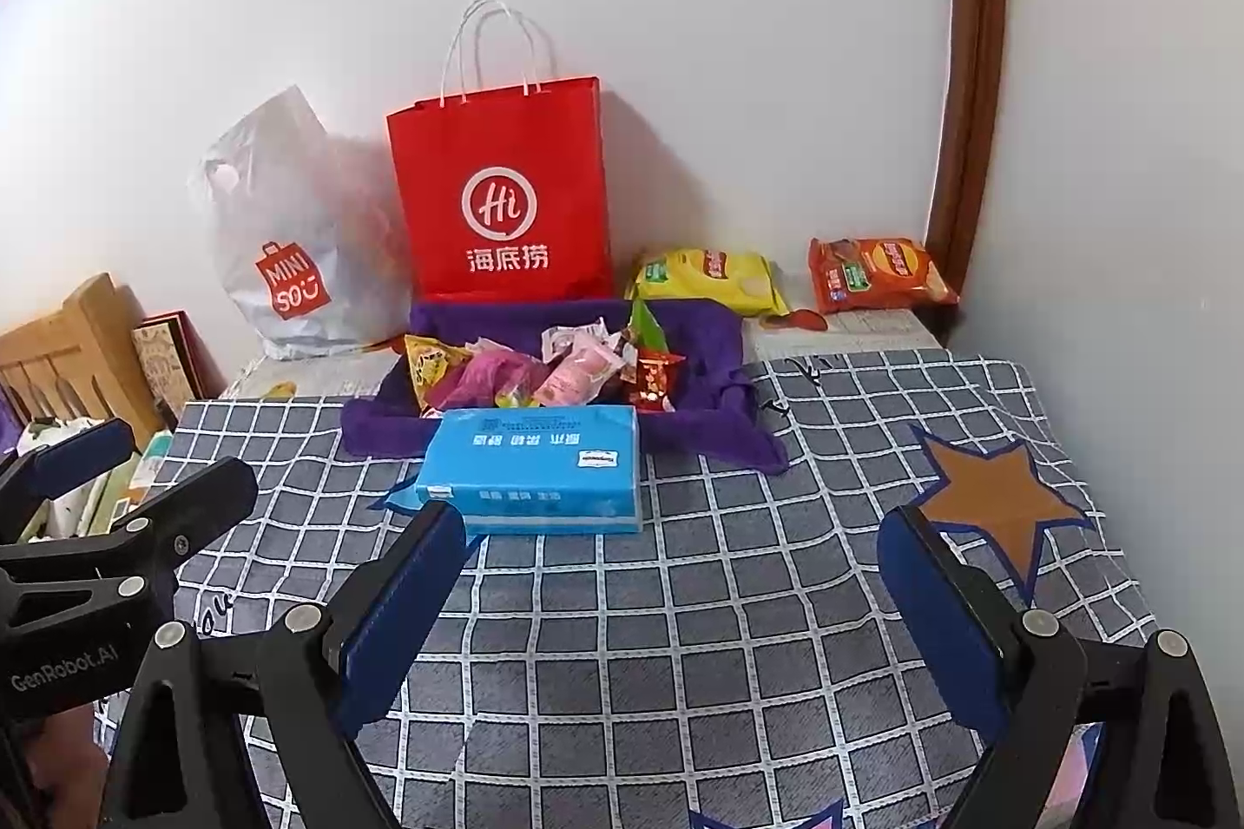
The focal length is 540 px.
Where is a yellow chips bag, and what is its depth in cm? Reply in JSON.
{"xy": [736, 280], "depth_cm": 63.0}
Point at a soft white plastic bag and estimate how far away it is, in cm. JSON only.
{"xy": [302, 213], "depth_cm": 46.3}
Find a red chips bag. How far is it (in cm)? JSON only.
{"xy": [852, 273], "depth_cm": 64.6}
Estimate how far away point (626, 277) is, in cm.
70.5
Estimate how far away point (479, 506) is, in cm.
34.1
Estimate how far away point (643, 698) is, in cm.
25.9
